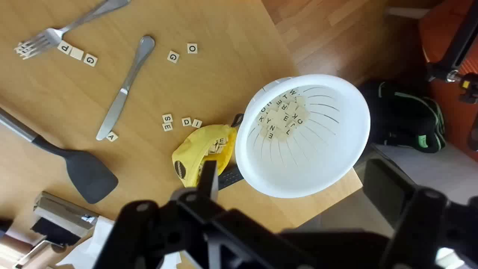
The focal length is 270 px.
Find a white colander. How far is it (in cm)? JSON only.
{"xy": [292, 164], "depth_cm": 61.9}
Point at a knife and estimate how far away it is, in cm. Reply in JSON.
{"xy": [146, 42], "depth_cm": 51.9}
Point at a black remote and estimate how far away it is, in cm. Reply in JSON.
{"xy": [231, 176], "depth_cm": 69.3}
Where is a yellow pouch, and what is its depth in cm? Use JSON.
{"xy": [189, 158], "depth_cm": 61.4}
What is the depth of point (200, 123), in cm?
62.6
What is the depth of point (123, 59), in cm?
53.0
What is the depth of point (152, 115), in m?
0.59
